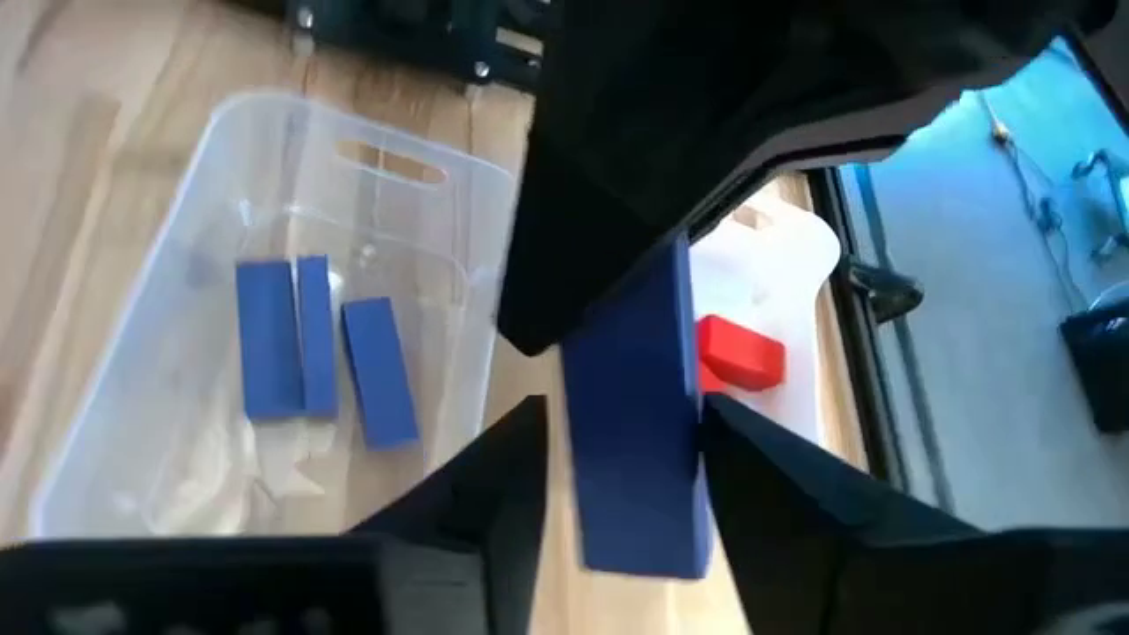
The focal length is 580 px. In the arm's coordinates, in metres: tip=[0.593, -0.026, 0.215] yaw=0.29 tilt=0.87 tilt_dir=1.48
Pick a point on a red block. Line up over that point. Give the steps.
Red block: pixel (741, 355)
Where the gripper would land: (631, 416)
Error right in the picture ≈ 0.185 m
Error up in the picture ≈ 0.105 m
Picture right, in the arm's axes = (cos(yaw), sin(yaw)) = (cos(0.29), sin(0.29)) = (0.958, 0.286)
Picture up, in the arm's axes = (-sin(yaw), cos(yaw)) = (-0.286, 0.958)
Move = error right × picture right + error up × picture up = 0.185 × (0.958, 0.286) + 0.105 × (-0.286, 0.958) = (0.147, 0.153) m
New position = tip + move = (0.593, -0.026) + (0.147, 0.153) = (0.740, 0.127) m
Length of the move = √(0.147² + 0.153²) = 0.212 m
Lined up to begin with (within 0.02 m)? 0.212 ≥ 0.02, so no
